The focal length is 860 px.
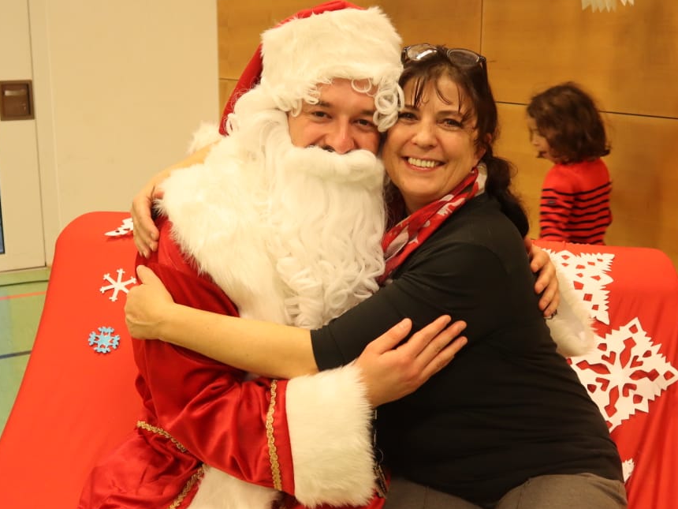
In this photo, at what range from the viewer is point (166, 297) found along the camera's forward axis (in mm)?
1597

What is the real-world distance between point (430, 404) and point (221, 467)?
0.40 meters

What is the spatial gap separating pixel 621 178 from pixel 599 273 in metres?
1.16

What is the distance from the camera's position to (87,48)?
5277 mm

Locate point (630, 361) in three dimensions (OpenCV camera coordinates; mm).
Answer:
(701, 259, 2095)

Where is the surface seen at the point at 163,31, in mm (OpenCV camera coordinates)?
(-1135, -1441, 5541)

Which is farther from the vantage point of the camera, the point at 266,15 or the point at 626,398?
the point at 266,15

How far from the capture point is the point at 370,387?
58.6 inches

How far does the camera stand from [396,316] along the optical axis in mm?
1523

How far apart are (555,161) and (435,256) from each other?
1718 mm

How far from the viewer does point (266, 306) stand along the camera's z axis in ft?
5.25

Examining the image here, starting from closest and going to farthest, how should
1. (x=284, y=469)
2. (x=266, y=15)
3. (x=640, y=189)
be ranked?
1. (x=284, y=469)
2. (x=640, y=189)
3. (x=266, y=15)

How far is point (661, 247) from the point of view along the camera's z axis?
10.2ft

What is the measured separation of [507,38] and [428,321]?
92.8 inches

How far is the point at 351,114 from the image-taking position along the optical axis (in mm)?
1691

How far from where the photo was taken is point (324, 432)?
148 centimetres

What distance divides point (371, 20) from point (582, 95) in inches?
57.9

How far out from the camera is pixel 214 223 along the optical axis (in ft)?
5.25

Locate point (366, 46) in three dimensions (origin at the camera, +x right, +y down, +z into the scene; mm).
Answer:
(53, -407, 1697)

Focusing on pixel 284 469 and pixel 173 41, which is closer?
pixel 284 469

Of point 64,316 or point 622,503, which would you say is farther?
point 64,316

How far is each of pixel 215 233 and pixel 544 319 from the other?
0.66 meters

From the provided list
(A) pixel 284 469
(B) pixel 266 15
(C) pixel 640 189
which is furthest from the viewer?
(B) pixel 266 15
